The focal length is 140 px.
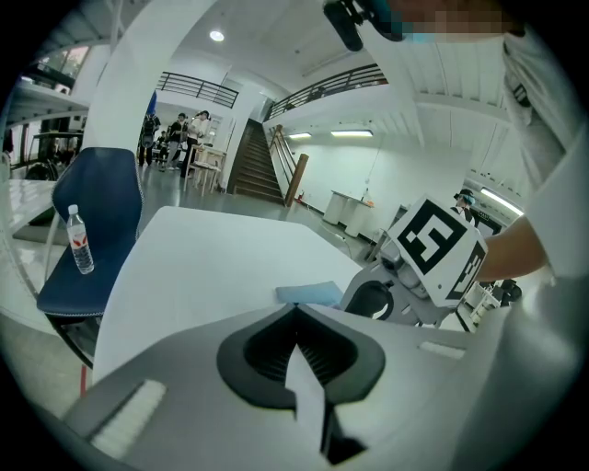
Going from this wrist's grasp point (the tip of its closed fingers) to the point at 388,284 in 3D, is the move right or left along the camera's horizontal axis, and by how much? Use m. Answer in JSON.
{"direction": "right", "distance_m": 0.111}

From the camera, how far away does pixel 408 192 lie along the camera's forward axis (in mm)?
2170

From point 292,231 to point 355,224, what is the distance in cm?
236.9

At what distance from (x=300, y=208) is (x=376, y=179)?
1888 mm

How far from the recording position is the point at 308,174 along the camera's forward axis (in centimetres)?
413.9

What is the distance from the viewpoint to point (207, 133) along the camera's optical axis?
3601 millimetres

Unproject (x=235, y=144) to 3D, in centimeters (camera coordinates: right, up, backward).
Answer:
(-104.8, 160.5, -210.5)

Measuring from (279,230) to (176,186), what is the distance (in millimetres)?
2383

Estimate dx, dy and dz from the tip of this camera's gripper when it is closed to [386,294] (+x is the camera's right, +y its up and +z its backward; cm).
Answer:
(10.8, -2.2, -3.8)

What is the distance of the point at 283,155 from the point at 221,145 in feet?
5.373

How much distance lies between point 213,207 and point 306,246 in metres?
1.572

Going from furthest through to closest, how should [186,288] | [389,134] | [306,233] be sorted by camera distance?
[389,134] → [306,233] → [186,288]

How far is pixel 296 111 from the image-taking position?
3141mm

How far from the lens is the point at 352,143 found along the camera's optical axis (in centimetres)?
304.5

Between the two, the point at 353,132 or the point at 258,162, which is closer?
the point at 353,132

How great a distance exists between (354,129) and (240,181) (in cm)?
304.5

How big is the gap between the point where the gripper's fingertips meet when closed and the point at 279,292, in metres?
0.136

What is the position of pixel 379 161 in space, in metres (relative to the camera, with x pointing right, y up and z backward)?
(1.875, 1.625, -2.569)

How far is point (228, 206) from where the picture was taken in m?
1.771

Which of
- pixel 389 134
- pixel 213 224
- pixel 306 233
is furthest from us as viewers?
pixel 389 134

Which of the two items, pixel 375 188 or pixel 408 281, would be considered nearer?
pixel 408 281

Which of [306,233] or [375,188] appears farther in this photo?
[375,188]

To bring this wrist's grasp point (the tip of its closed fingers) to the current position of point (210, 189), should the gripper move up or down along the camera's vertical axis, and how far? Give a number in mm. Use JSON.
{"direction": "up", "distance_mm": 829}

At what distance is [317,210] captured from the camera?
3878 mm

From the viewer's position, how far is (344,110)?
2263mm

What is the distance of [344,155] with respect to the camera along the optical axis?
10.555 feet

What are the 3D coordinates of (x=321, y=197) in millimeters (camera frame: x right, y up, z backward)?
(766, 1062, -3778)
